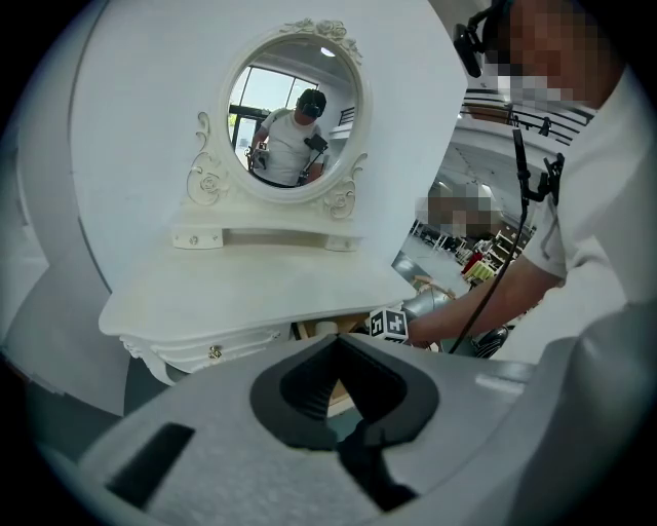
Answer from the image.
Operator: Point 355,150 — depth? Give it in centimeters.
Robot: 53.8 centimeters
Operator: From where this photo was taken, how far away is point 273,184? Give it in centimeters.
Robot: 53.1 centimeters
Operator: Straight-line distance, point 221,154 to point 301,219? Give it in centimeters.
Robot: 36.3 centimeters
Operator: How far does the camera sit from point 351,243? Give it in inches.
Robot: 26.3 inches
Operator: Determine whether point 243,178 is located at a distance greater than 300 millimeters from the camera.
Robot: Yep
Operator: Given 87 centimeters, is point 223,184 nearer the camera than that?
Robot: Yep
